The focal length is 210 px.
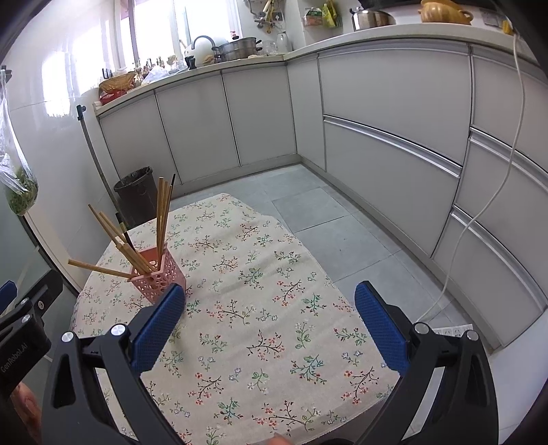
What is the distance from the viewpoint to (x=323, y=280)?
365 mm

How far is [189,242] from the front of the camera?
493 millimetres

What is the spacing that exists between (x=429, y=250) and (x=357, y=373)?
0.533m

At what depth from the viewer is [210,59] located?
3.694ft

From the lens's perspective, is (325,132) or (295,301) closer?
(295,301)

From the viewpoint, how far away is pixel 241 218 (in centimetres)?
54.4

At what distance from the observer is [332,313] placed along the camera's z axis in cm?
30.9

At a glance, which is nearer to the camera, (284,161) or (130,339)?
(130,339)

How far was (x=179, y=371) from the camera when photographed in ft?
0.829

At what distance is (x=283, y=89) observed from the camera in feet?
3.681

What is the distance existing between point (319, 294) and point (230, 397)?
0.727ft

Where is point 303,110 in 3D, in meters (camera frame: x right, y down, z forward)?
(0.194, -0.669, 1.080)

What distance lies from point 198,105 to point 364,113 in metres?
0.909

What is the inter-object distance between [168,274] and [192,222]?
0.260 meters

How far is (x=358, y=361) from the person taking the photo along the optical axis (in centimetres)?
23.5

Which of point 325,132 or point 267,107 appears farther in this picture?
point 267,107

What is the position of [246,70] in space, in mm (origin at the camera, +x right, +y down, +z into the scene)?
(-143, -922, 992)
